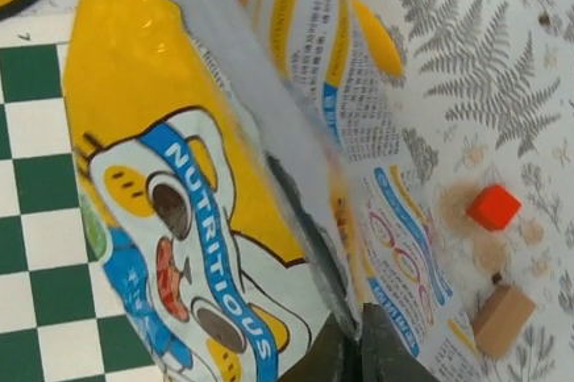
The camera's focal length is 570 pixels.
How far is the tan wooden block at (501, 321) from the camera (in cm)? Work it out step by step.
Actual size ≈ 3.1 cm
Endpoints: (481, 308), (518, 332)
Size in pixels = √((518 − 481)² + (332 − 308)²) = 44 px
Distance from the camera = focal length × actual size / size in pixels = 570 × 3.1 / 44 = 40.2 cm
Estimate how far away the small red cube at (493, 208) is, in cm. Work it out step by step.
Actual size ≈ 3.0 cm
Endpoints: (481, 224), (507, 191)
Size in pixels = √((507 − 481)² + (224 − 191)²) = 42 px
Distance from the camera = focal length × actual size / size in pixels = 570 × 3.0 / 42 = 40.7 cm
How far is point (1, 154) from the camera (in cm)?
36.9
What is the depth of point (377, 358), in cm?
10.3
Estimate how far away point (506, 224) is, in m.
0.408
